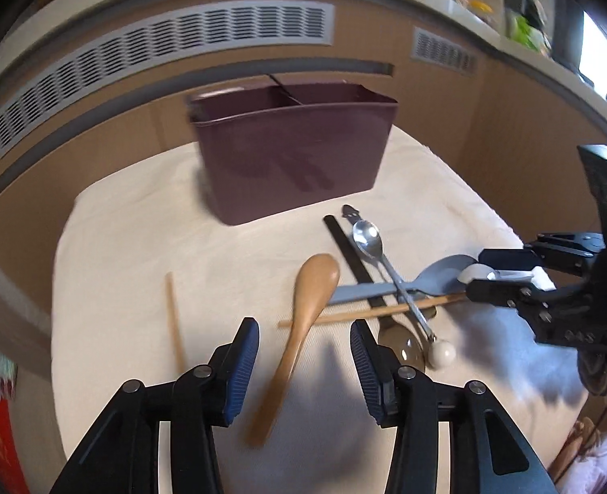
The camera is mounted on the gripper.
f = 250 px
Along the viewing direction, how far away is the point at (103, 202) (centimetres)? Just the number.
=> 25
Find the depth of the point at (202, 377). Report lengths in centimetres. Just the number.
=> 7
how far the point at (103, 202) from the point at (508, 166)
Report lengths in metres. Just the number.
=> 0.96
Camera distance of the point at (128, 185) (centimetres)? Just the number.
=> 27
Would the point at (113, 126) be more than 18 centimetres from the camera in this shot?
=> Yes.
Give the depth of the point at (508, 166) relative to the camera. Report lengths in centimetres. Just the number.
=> 54
